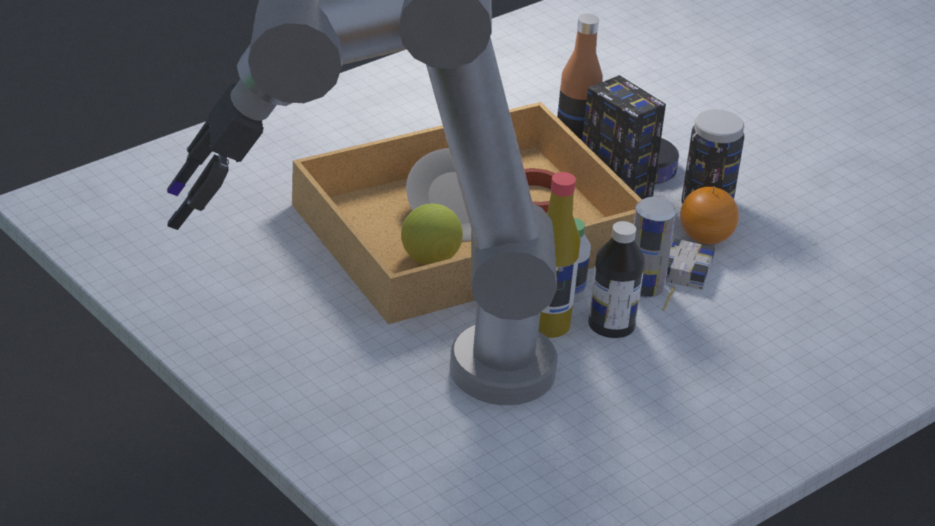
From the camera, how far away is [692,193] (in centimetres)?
296.1

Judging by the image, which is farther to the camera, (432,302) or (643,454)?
(432,302)

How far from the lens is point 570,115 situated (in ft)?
10.071

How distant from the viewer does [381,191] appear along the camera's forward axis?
119.21 inches

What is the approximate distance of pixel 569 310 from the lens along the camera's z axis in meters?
2.772

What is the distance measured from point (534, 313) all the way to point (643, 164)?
49.7 cm

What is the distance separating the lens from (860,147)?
3.212m

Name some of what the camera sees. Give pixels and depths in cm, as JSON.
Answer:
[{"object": "jar", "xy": [714, 152], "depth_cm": 295.8}, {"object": "can", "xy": [654, 242], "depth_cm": 280.9}]

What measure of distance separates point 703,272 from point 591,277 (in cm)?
15.2

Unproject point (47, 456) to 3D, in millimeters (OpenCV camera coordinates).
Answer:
(-729, 336, 3686)

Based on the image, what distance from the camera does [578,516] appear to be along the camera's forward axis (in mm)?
2508

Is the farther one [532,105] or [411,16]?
[532,105]

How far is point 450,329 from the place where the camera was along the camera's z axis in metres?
2.783

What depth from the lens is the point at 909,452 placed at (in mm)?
3847

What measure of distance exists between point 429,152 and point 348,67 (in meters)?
1.792

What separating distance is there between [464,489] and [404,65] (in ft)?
3.214

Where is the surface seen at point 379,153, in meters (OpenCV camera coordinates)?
(-0.125, -0.156, 3.006)

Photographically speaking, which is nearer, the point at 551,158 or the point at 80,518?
the point at 551,158
